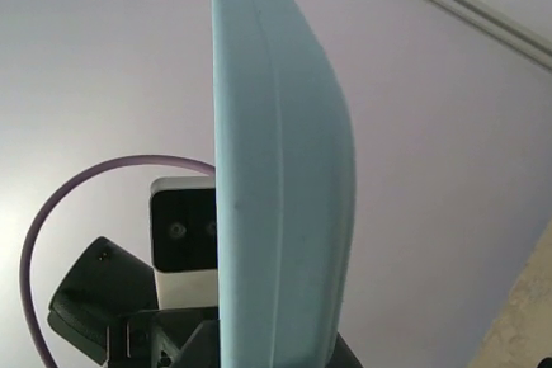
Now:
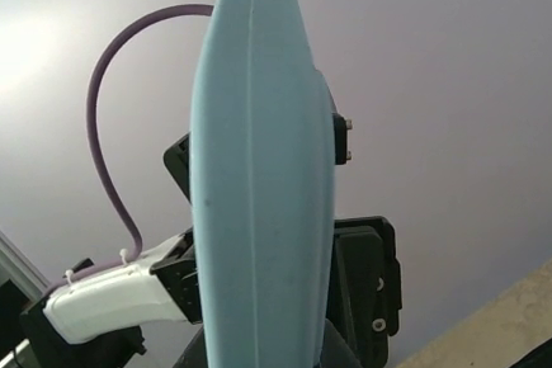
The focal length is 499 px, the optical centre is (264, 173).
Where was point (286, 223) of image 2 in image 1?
moved
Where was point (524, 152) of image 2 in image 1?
[447, 196]
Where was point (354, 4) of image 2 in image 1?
hidden
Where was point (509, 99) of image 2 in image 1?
[413, 155]
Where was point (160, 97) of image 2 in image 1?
hidden
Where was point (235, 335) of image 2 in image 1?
moved
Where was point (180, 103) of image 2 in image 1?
hidden
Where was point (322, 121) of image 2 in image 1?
moved
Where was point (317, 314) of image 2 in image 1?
on the gripper
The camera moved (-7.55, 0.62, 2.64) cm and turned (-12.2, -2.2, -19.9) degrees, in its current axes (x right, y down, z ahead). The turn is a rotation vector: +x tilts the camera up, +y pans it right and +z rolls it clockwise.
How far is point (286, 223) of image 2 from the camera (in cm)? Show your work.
In image 1: it moved, so can't triangulate
Estimated depth: about 5.9 cm
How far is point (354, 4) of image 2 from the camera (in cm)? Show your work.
In image 1: hidden, so can't triangulate
Estimated depth: about 71.9 cm
